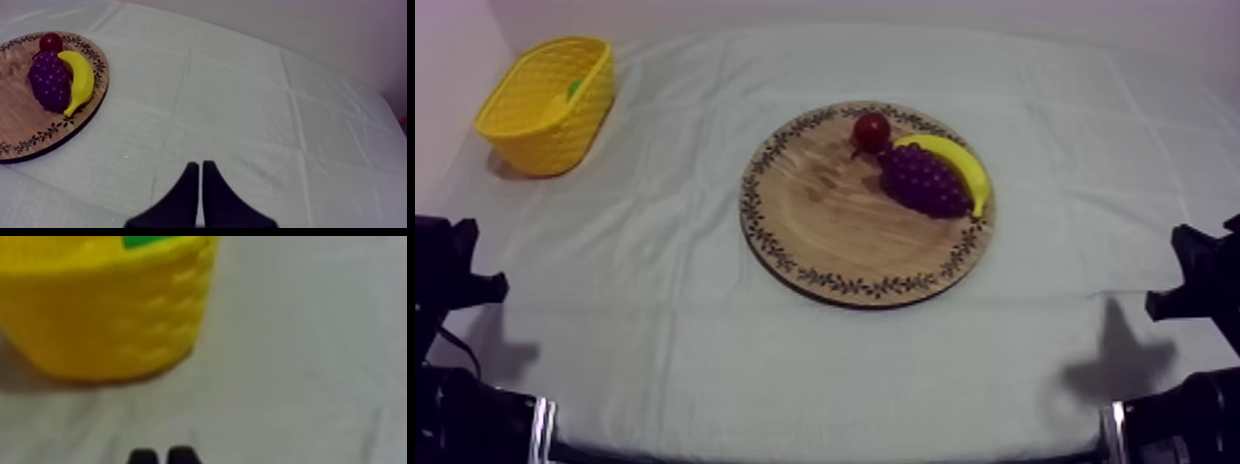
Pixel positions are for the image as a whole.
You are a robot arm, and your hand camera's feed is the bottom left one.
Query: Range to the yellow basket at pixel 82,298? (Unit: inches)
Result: Estimated at 13.3 in.
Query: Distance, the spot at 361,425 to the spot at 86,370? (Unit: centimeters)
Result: ~20.0 cm
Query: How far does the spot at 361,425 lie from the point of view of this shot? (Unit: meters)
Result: About 0.351 m.
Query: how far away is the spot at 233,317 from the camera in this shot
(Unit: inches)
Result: It's roughly 17.7 in from the lens.
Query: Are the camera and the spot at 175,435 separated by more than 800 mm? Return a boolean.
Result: False
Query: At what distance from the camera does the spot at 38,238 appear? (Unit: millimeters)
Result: 490 mm from the camera.
